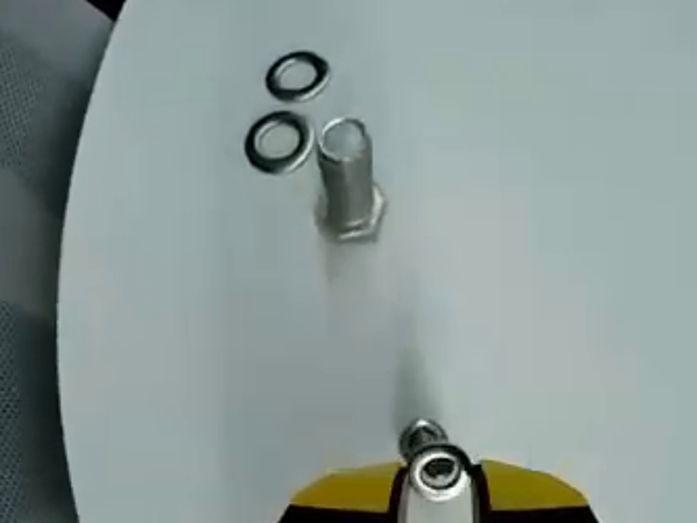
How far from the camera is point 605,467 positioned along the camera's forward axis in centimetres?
16.4

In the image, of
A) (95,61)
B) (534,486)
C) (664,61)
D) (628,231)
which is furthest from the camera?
(95,61)

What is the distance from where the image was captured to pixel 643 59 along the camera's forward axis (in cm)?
22.6

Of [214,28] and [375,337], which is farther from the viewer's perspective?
[214,28]

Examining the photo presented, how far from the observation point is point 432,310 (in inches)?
7.51

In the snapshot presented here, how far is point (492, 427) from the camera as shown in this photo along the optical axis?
0.175 meters

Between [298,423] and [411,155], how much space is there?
0.446ft

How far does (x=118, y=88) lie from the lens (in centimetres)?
24.2

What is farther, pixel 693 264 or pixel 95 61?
pixel 95 61

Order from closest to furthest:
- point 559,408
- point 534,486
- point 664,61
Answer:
point 534,486, point 559,408, point 664,61

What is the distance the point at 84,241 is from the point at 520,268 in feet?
0.744

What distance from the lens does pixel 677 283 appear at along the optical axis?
18.5 centimetres

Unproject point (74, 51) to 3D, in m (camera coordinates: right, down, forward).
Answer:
(-0.209, -0.151, 0.254)

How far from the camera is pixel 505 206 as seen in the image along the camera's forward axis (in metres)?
0.202

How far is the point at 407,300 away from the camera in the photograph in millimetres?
193

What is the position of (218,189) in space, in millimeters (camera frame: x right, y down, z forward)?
(-66, -36, 214)

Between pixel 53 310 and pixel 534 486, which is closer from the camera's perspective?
pixel 534 486

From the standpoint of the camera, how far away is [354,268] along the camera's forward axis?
0.650 feet

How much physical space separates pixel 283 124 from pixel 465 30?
4.86 inches

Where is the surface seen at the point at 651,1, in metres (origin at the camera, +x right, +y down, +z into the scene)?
(0.229, -0.212, 0.244)

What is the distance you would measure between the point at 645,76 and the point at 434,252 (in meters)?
0.192

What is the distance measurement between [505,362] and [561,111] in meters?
0.142

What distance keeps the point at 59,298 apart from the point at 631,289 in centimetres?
29.9
